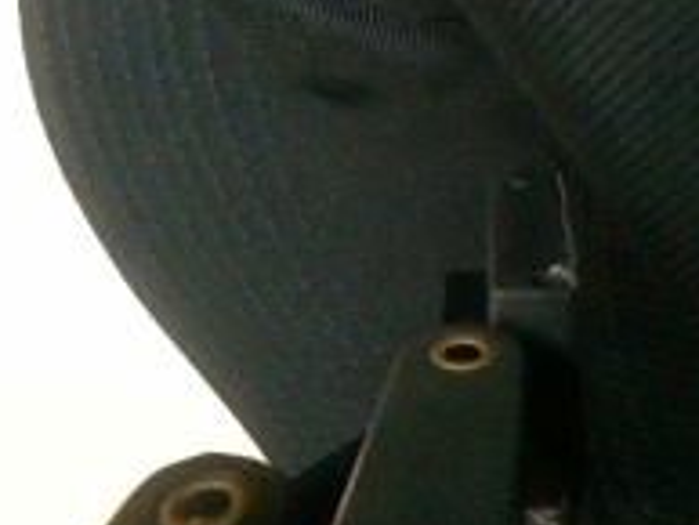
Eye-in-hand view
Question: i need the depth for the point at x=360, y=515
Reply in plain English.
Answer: Along the camera's viewing axis, the point at x=360, y=515 is 2.3 inches out.

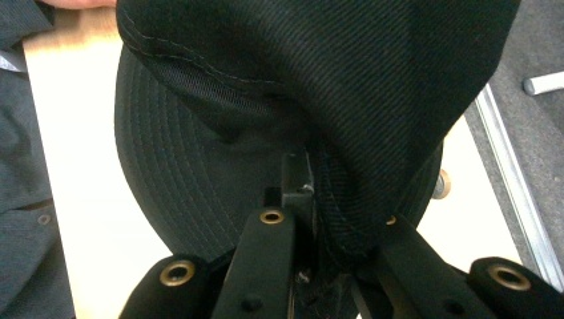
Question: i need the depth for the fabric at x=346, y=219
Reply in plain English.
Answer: Along the camera's viewing axis, the fabric at x=346, y=219 is 2.7 inches out.

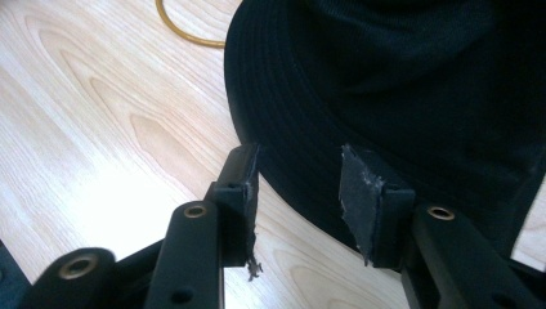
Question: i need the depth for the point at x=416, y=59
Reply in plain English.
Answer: Along the camera's viewing axis, the point at x=416, y=59 is 4.7 inches out.

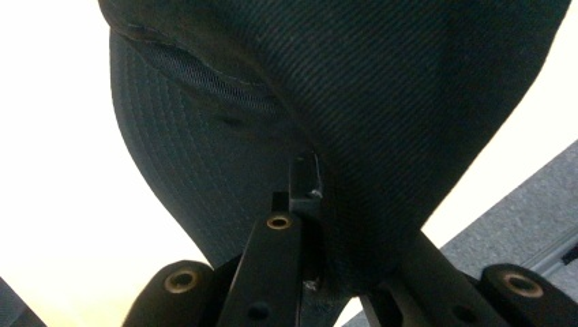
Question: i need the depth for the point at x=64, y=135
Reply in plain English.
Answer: Along the camera's viewing axis, the point at x=64, y=135 is 10.2 inches out.

